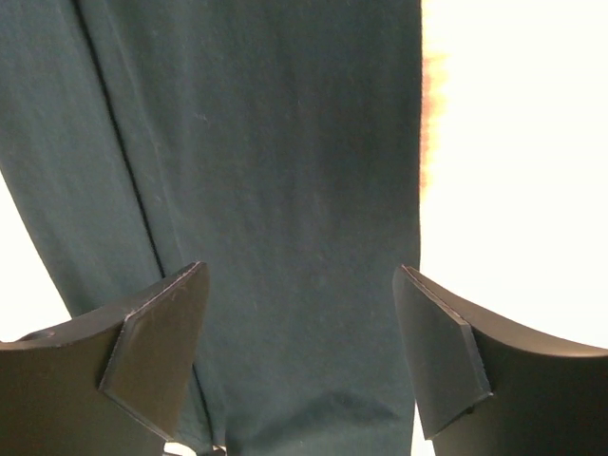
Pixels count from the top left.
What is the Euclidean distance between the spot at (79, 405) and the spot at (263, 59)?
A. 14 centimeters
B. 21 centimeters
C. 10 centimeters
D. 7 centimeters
A
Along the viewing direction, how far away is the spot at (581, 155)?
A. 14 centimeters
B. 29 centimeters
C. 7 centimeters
A
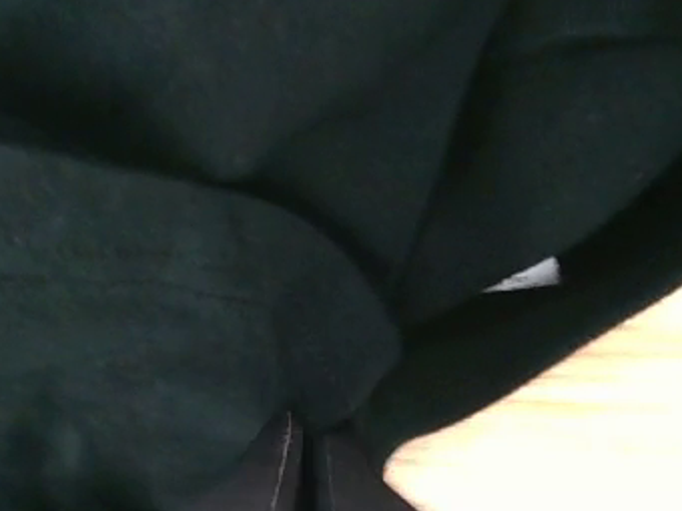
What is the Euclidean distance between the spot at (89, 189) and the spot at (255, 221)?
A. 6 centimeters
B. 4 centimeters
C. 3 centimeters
C
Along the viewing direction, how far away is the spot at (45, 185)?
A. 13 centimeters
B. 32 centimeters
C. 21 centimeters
A
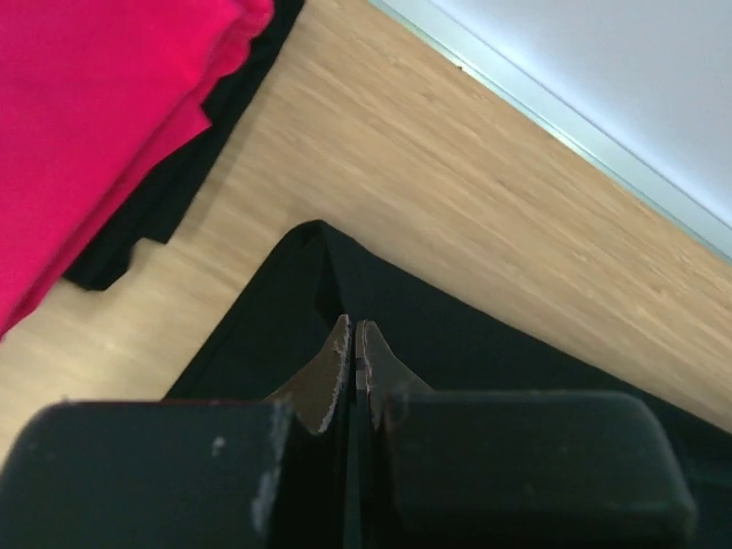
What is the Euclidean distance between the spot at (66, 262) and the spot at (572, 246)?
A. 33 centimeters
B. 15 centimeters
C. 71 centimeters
A
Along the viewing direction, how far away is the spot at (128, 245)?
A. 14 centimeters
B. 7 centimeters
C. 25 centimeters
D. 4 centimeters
C
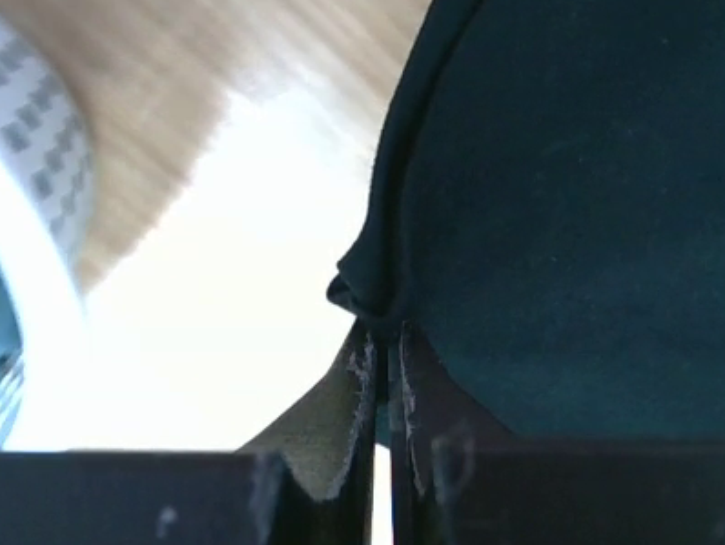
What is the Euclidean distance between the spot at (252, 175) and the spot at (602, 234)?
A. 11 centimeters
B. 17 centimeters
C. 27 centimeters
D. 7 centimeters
A
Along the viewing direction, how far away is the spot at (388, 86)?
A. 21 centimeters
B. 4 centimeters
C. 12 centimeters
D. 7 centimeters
A
